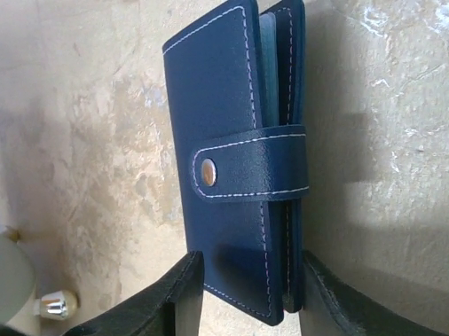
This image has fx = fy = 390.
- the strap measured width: 2 cm
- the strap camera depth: 12 cm
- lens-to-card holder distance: 12 cm
